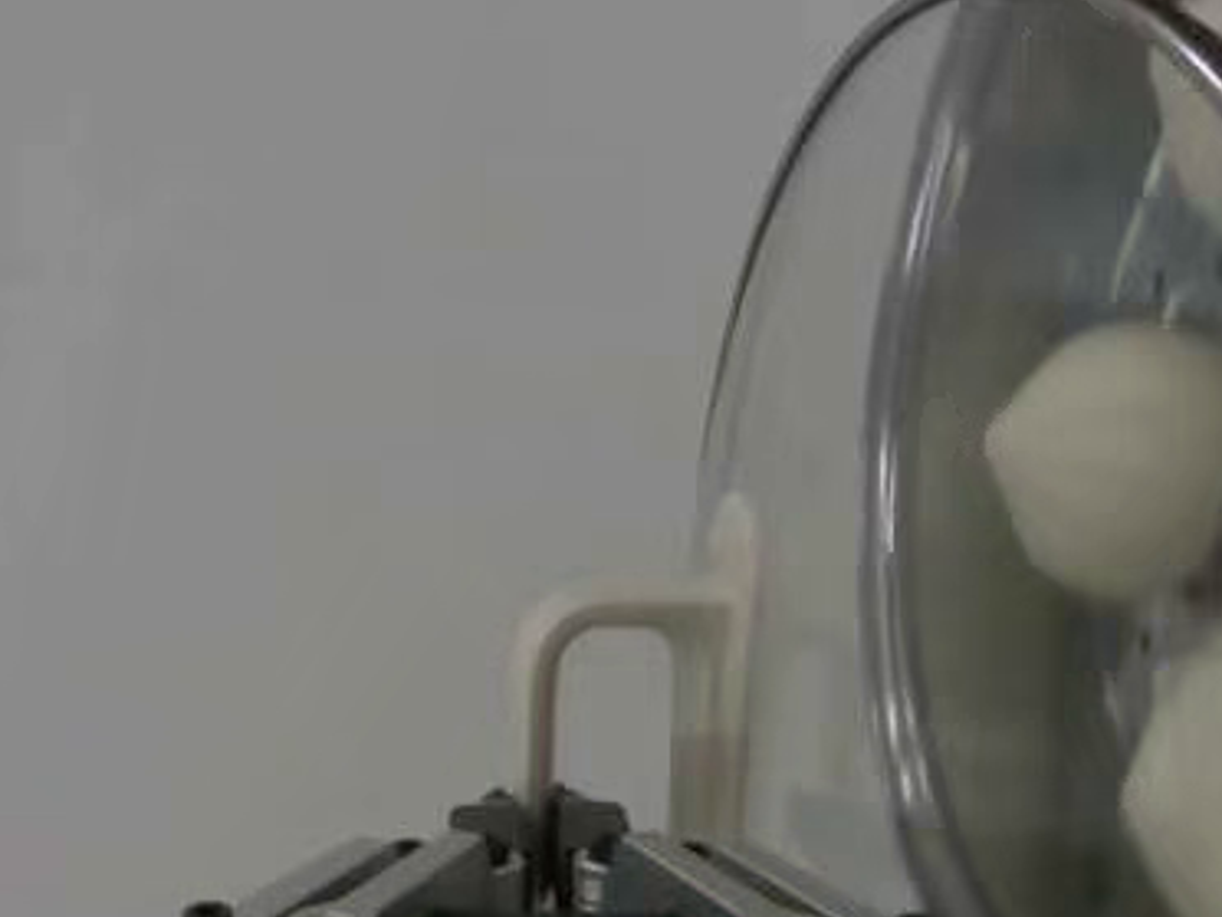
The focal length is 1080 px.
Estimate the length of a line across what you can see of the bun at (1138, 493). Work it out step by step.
True span ≈ 7.7 cm
Edge pixels: (1079, 333), (1173, 585)
Span in pixels = √((1173 - 1079)² + (585 - 333)²) = 269 px
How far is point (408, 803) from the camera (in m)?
0.525
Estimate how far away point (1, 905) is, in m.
0.527
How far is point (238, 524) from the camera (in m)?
0.516
